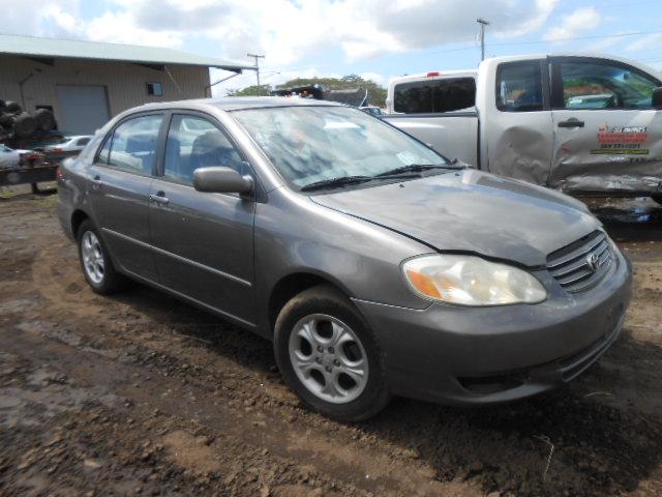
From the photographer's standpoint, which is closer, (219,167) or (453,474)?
(453,474)

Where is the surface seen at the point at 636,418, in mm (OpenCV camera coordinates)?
(1506, 839, 2781)

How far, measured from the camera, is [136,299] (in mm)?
4801

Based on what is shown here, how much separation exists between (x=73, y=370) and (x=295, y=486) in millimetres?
1832

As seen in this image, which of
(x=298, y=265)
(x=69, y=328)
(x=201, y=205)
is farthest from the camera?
(x=69, y=328)

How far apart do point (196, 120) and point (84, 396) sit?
1817 mm

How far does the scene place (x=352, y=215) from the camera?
8.96ft

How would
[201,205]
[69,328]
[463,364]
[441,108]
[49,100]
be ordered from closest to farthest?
[463,364], [201,205], [69,328], [441,108], [49,100]

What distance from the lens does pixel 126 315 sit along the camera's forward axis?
444cm

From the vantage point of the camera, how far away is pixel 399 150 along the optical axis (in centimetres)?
387

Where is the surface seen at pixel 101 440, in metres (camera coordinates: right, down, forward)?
(-1.11, 0.93, 2.74)

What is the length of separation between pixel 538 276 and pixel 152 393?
7.09 feet

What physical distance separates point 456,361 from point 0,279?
16.3 feet

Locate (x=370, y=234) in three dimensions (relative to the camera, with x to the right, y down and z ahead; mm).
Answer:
(183, -64, 2590)

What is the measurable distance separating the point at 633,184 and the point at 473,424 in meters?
4.54

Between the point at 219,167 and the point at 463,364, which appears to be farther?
the point at 219,167

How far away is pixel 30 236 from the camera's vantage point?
24.9ft

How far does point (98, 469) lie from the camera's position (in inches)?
99.4

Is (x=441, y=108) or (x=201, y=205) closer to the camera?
(x=201, y=205)

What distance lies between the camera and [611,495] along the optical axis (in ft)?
7.45

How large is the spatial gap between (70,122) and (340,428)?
2765cm

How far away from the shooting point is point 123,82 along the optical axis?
28.9 meters

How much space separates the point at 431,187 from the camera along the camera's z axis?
323 cm
